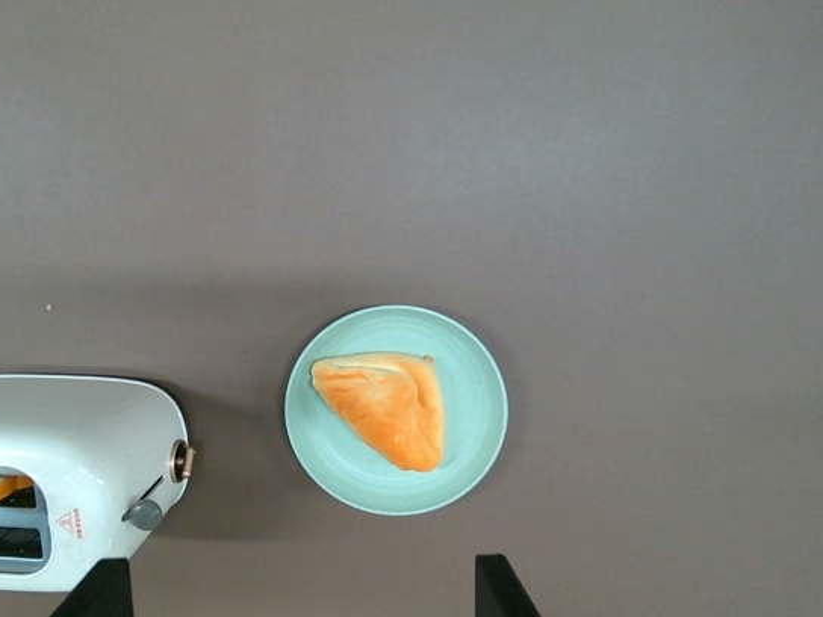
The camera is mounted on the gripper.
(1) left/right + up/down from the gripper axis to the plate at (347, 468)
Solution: Right 0.9 cm and down 10.9 cm.
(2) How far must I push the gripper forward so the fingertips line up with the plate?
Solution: 39.4 cm.
